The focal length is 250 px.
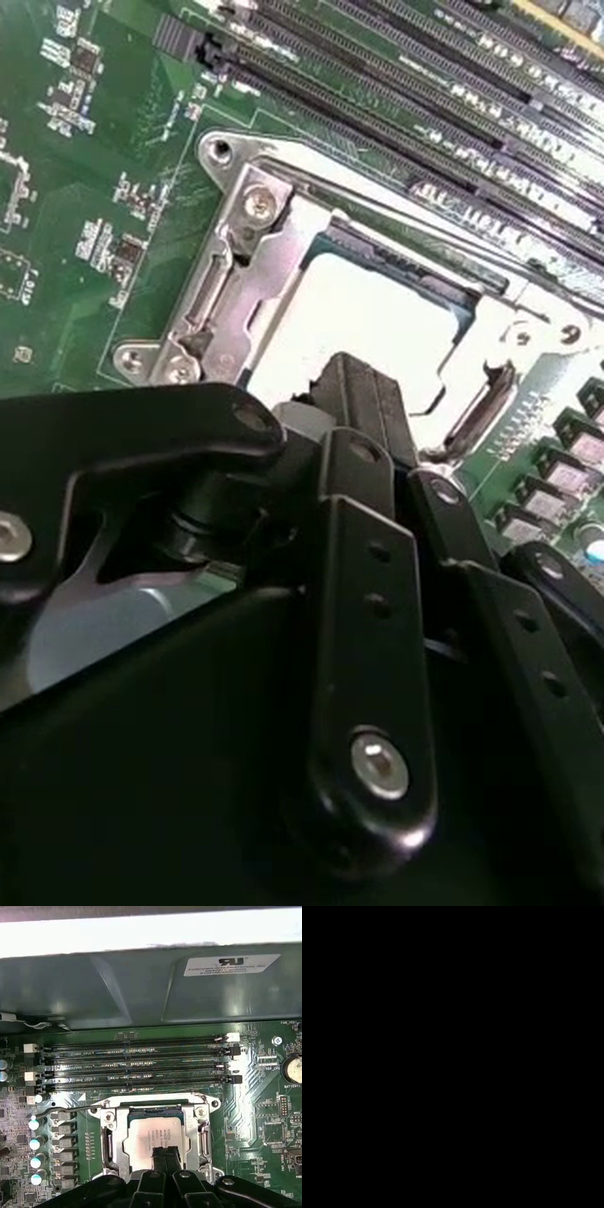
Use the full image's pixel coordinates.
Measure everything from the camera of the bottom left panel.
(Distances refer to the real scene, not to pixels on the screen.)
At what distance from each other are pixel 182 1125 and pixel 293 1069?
96mm

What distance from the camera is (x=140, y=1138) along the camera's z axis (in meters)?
0.187

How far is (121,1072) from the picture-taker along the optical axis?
0.195 meters

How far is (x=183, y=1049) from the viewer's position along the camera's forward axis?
19.6cm

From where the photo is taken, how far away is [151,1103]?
7.67 inches

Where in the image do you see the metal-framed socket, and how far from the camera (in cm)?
(111, 1140), 19.0 cm

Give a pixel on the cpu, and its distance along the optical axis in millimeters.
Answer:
(152,1131), 187 millimeters

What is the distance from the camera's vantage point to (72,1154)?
7.39 inches

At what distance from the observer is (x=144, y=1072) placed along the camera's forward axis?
0.195 meters

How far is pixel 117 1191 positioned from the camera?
0.314ft

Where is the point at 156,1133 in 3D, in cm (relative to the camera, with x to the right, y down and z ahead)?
(0.4, 5.7, 18.7)

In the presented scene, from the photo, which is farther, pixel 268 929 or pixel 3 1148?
pixel 3 1148

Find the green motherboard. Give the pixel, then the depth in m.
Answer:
(257,1114), 0.196 m

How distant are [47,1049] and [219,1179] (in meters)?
0.150

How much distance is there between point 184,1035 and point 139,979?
10.3cm

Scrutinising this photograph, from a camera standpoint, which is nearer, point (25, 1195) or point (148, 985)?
point (148, 985)

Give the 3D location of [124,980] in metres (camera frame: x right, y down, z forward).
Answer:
(-0.010, -0.030, 0.099)

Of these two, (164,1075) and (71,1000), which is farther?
(164,1075)

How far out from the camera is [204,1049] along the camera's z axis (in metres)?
0.195

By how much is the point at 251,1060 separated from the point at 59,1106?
156 millimetres
